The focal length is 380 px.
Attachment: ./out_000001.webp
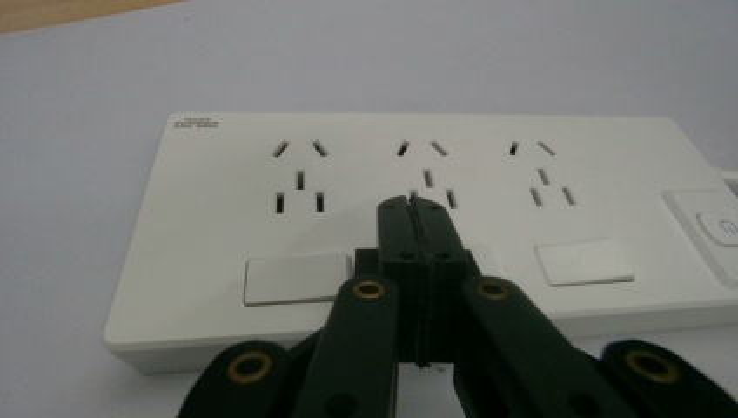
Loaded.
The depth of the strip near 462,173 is 0.135 metres.
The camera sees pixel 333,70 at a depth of 0.202 metres.
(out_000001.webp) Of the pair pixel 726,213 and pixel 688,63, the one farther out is pixel 688,63.
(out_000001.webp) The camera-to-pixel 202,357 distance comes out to 0.103 metres.
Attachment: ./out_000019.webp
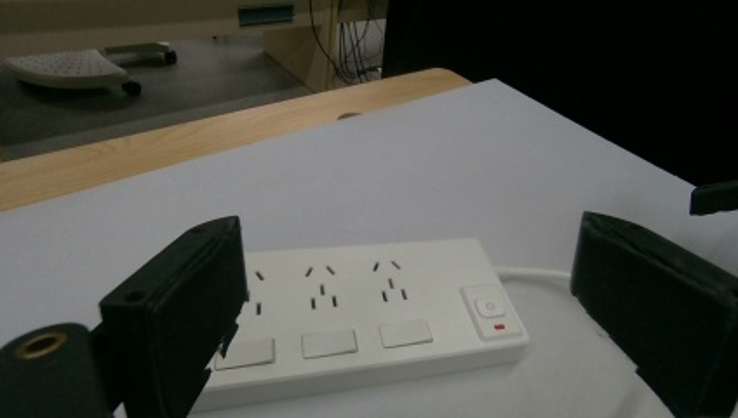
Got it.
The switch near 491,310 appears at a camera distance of 0.235 metres.
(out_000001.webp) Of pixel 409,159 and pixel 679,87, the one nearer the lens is pixel 409,159.
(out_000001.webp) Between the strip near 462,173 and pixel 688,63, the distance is 0.222 metres.
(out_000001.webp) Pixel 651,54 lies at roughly 0.247 metres from the camera.
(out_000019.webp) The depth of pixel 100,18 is 1.073 metres.
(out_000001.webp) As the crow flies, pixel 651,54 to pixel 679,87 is 0.034 metres.
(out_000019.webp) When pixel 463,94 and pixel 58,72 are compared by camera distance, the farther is pixel 58,72.
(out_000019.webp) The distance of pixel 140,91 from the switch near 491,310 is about 1.749 metres.
